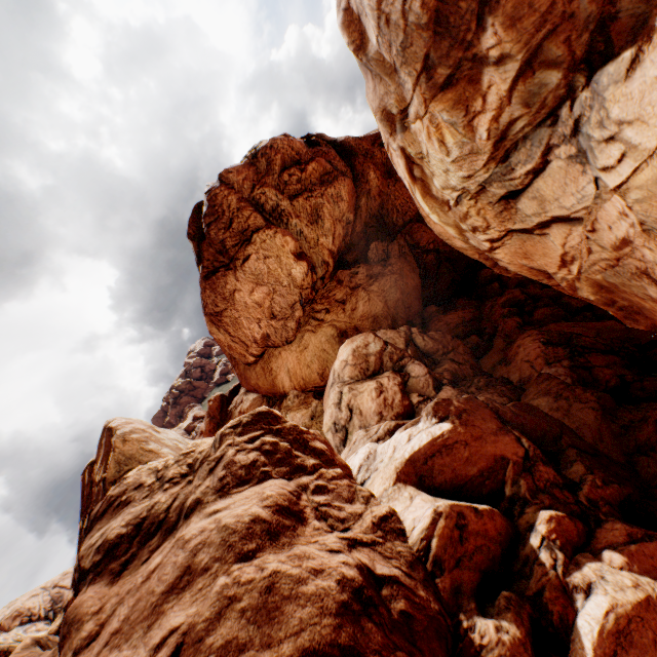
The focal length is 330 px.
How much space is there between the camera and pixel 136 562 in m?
12.3

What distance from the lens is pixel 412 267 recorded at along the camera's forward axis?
122 ft

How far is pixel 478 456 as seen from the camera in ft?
42.6

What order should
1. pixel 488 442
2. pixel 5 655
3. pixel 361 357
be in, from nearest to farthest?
pixel 488 442 < pixel 361 357 < pixel 5 655

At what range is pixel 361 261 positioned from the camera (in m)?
37.0

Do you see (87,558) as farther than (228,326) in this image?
No

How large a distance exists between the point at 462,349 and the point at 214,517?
26423 mm

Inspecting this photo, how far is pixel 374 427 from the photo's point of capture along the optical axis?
780 inches

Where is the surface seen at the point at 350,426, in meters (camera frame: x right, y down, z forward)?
(1.66, 7.38, 24.72)

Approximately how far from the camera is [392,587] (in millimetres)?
9328

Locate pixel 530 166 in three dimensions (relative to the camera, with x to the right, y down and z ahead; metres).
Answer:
(5.90, -4.73, 9.61)

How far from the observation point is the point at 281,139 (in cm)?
2797

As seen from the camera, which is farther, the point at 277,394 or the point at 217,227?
the point at 277,394

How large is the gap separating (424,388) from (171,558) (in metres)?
20.7

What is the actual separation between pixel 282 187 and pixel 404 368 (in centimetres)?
1879

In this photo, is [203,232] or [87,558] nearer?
[87,558]

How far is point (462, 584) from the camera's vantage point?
1015 cm

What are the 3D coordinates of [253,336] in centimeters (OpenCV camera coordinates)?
(-732, 75, 3188)

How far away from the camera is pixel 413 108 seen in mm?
13023

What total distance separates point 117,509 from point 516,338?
3090 cm

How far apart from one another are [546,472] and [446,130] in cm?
1316

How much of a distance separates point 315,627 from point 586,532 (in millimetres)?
9222

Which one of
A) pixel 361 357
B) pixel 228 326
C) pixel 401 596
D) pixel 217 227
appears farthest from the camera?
pixel 228 326
